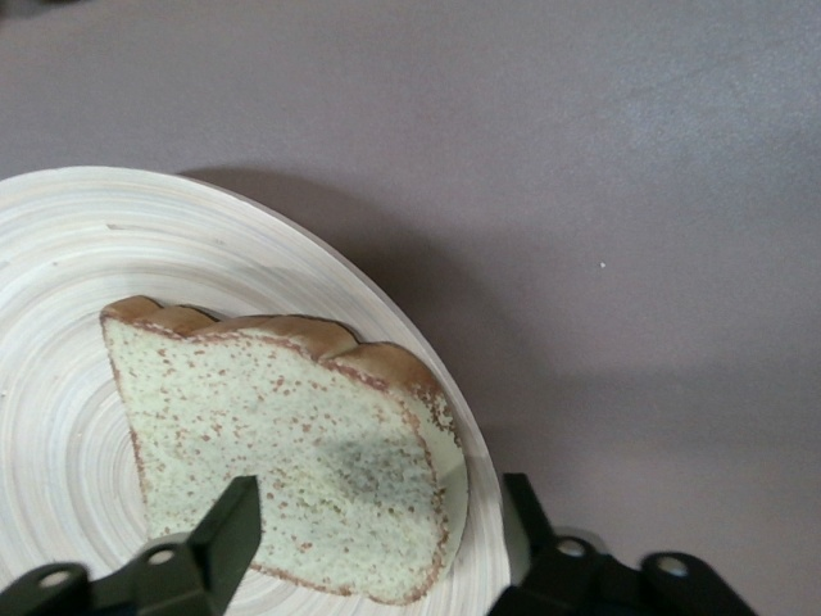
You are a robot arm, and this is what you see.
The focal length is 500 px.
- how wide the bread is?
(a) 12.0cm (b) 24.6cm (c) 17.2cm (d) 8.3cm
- (a) 12.0cm
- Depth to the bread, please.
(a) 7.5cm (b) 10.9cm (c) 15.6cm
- (c) 15.6cm
